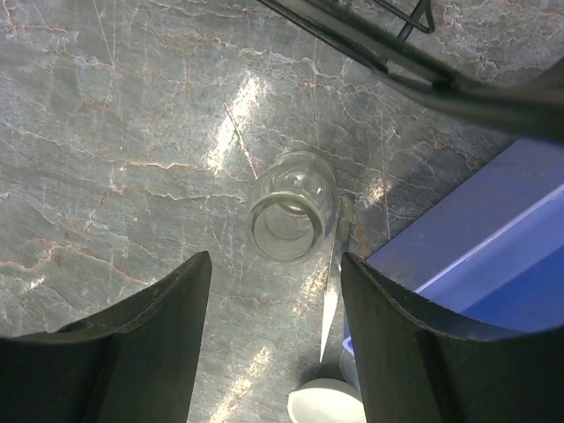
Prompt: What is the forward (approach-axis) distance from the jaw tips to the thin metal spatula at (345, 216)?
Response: It's 6.3 cm.

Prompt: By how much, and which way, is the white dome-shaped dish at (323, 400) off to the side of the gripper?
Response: I'd say 3.4 cm right.

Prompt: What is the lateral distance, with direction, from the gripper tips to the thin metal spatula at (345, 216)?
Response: It's 4.5 cm right.

